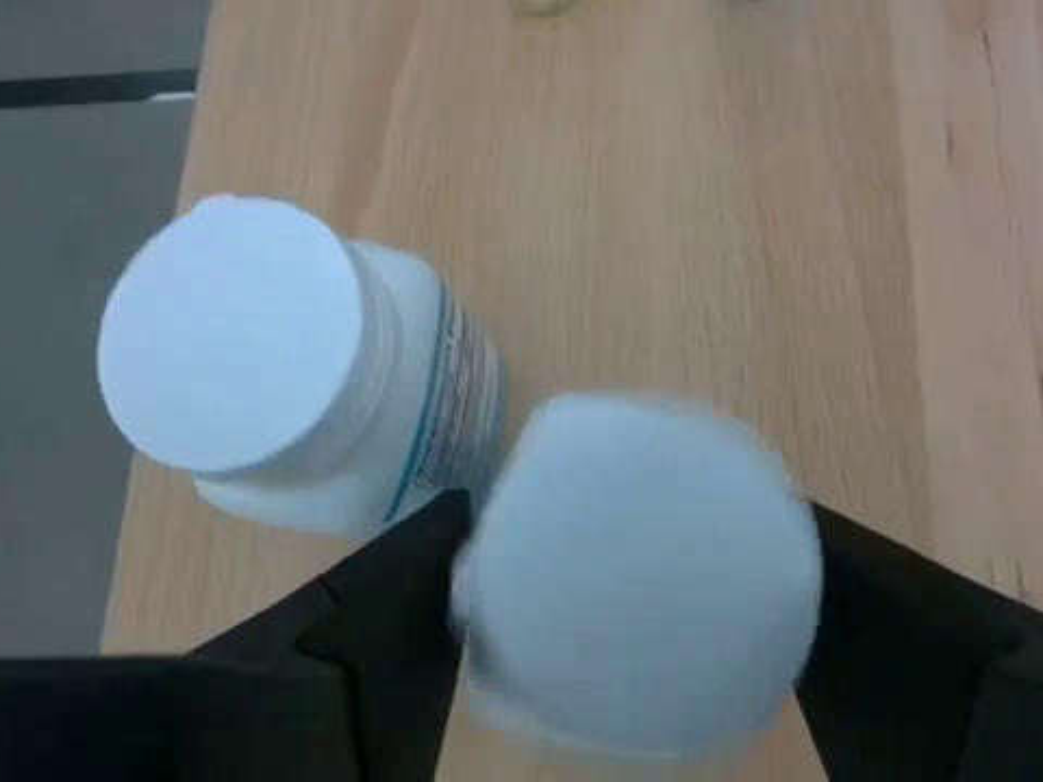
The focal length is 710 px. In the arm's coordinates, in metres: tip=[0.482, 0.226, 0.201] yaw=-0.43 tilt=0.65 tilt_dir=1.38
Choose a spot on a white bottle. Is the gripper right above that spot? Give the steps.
White bottle: pixel (637, 578)
Spot straight below the gripper: (610, 521)
Offset right in the image ~ 0.005 m
Offset up in the image ~ -0.010 m
Image right, in the arm's axes = (cos(yaw), sin(yaw)) = (cos(-0.43), sin(-0.43)) = (0.909, -0.417)
Image up, in the arm's axes = (-sin(yaw), cos(yaw)) = (0.417, 0.909)
Move = offset right * image right + offset up * image up = 0.005 * (0.909, -0.417) + (-0.010) * (0.417, 0.909) = (0.000, -0.011) m
Target = tip + move = (0.482, 0.226) + (0.000, -0.011) = (0.482, 0.215) m
Length of the move = sqrt(0.000**2 + (-0.011)**2) = 0.011 m
Lined up (within 0.02 m)? 0.011 < 0.02, so yes
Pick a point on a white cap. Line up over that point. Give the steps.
White cap: pixel (237, 311)
Spot straight below the gripper: (610, 521)
Offset right in the image ~ -0.047 m
Offset up in the image ~ 0.026 m
Image right, in the arm's axes = (cos(yaw), sin(yaw)) = (cos(-0.43), sin(-0.43)) = (0.909, -0.417)
Image up, in the arm's axes = (-sin(yaw), cos(yaw)) = (0.417, 0.909)
Move = offset right * image right + offset up * image up = -0.047 * (0.909, -0.417) + 0.026 * (0.417, 0.909) = (-0.032, 0.043) m
Target = tip + move = (0.482, 0.226) + (-0.032, 0.043) = (0.450, 0.269) m
Length of the move = sqrt((-0.032)**2 + 0.043**2) = 0.054 m
Lined up already (within 0.02 m)? 0.054 >= 0.02, so no
